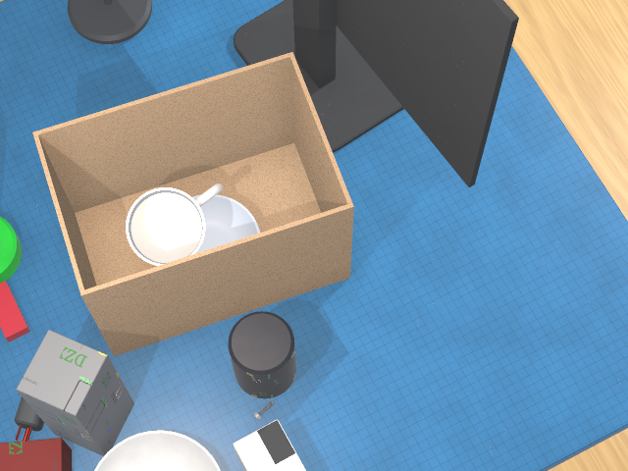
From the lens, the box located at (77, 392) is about 1.3 m away.
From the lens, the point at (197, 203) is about 1.4 m away.
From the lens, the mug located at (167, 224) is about 1.5 m away.
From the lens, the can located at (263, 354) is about 1.4 m away.
